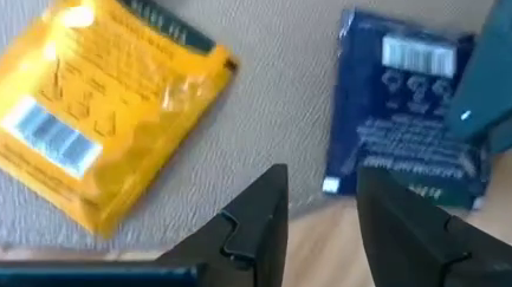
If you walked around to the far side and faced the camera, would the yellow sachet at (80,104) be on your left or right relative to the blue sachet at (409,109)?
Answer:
right
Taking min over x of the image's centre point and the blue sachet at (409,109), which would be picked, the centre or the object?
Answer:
the centre
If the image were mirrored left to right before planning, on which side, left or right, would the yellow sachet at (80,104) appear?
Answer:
right
